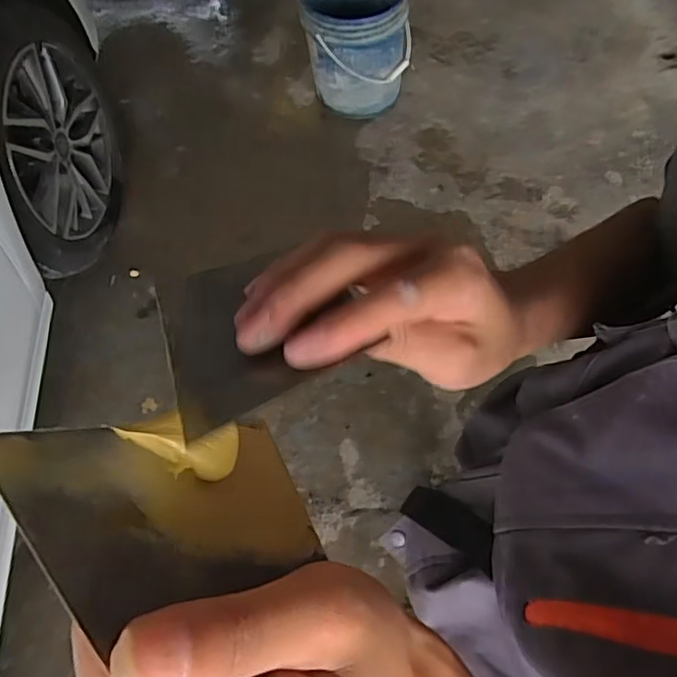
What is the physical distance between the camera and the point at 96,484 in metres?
0.158

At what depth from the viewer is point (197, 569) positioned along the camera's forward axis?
172 millimetres

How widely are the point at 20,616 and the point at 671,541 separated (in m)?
1.289

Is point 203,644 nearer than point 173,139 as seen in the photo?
Yes

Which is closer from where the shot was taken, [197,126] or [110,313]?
[110,313]

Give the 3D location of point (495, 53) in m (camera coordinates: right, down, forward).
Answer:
(0.478, -0.870, 1.739)

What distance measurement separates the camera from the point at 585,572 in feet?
0.966

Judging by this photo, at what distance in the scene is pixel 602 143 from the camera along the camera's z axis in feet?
5.391

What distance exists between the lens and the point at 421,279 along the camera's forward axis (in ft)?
0.705

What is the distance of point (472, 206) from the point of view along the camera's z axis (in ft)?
5.337

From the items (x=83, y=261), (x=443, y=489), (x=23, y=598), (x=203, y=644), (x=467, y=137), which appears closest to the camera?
(x=203, y=644)

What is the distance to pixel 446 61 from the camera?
1747 mm

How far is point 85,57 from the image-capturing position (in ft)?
4.849

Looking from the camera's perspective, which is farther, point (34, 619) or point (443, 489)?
point (34, 619)

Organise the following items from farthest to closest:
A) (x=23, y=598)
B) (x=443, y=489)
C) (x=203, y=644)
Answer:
1. (x=23, y=598)
2. (x=443, y=489)
3. (x=203, y=644)

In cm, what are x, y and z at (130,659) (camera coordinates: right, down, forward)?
(-4.3, 6.7, 12.8)

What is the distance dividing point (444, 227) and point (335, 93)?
0.490 meters

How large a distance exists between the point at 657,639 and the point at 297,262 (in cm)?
22.1

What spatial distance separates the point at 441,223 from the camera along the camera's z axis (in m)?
1.621

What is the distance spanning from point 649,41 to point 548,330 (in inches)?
73.36

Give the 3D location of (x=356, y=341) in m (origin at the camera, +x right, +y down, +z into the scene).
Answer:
(0.006, 0.000, 0.199)

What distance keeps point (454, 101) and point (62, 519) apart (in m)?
1.799

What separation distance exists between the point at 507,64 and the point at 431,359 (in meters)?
1.765
